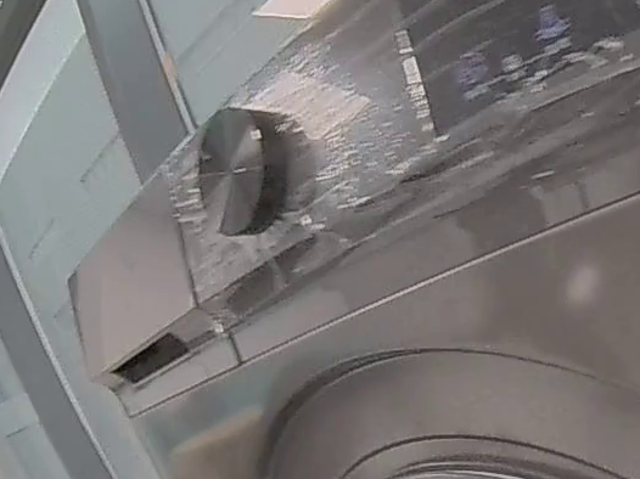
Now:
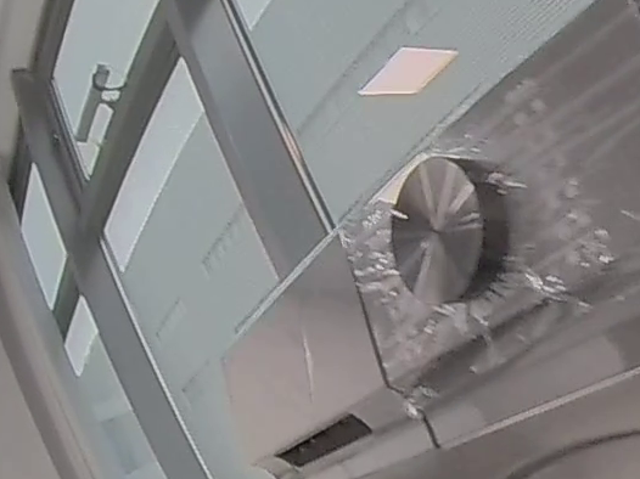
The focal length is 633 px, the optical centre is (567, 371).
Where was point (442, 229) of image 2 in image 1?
[235, 170]
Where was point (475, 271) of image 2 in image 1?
[257, 208]
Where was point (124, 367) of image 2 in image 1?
out of view
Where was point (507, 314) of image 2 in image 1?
[286, 246]
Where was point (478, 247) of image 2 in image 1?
[259, 188]
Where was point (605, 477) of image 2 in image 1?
[374, 393]
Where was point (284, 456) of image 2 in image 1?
[119, 372]
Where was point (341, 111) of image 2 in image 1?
[233, 31]
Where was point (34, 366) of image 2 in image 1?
out of view
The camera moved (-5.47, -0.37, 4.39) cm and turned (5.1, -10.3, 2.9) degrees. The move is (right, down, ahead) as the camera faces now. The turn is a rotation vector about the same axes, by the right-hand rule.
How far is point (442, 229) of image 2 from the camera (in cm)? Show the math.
Same point in image 1: (235, 170)
Lens distortion: too large to triangulate
Depth ≈ 24.6 cm
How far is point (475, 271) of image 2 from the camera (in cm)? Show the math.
Same point in image 1: (257, 208)
Lens distortion: too large to triangulate
Depth ≈ 24.1 cm
